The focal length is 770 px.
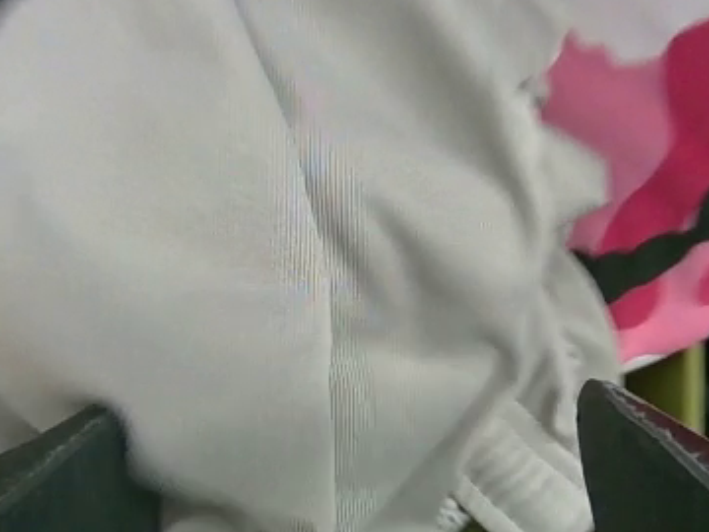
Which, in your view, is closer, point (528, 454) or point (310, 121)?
point (310, 121)

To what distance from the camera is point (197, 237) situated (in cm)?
17.0

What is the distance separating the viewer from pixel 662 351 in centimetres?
25.3

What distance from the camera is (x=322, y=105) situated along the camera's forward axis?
182mm

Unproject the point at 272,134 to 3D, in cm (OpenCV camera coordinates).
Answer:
(-1.8, -2.9, 17.2)

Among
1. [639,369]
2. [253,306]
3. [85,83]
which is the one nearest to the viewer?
[253,306]

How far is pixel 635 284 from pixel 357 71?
124 millimetres

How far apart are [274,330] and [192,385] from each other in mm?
21

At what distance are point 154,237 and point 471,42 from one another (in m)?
0.09

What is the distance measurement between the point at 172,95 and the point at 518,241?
0.09 metres

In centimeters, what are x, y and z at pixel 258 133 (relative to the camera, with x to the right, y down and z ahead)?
(-2.1, -2.9, 17.2)

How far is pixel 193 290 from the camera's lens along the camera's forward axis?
166 millimetres

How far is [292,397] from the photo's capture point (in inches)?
6.50

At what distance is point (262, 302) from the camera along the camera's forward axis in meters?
0.17

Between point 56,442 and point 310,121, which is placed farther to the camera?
point 310,121

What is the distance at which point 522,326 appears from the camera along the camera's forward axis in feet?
0.63

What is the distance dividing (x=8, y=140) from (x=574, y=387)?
0.17 m

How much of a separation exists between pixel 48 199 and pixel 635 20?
18.9cm

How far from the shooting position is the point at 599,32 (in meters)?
0.26

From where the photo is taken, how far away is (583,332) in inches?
9.21

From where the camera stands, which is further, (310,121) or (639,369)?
(639,369)

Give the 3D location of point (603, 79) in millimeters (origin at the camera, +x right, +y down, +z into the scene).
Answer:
(84, -63, 261)

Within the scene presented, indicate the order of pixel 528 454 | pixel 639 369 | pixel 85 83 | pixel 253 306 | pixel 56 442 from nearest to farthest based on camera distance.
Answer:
pixel 56 442, pixel 253 306, pixel 85 83, pixel 528 454, pixel 639 369
